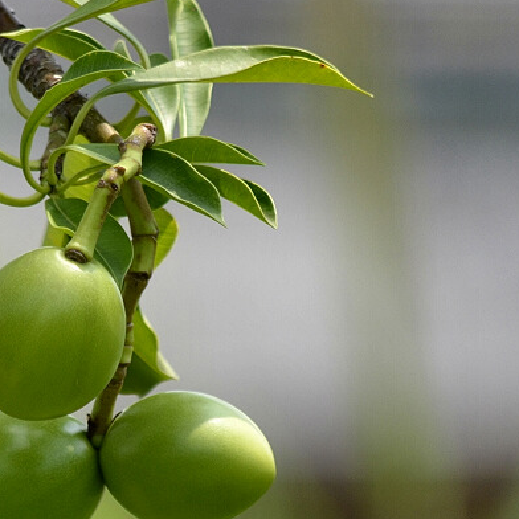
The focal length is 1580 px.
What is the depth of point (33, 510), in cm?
58.5
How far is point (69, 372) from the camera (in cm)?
53.1
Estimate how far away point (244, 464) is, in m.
0.584
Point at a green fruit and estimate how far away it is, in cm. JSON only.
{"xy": [12, 486], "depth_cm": 58.4}
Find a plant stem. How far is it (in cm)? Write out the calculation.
Pixel: (129, 297)
Edge pixels: (99, 445), (147, 125)
Span in the image = √((147 - 99)² + (445 - 125)²) = 324 px
True span ≈ 11.8 cm
Depth = focal length × true span / span in the image = 1580 × 11.8 / 324 = 57.5 cm
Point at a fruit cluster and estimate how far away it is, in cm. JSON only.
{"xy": [54, 452], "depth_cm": 59.1}
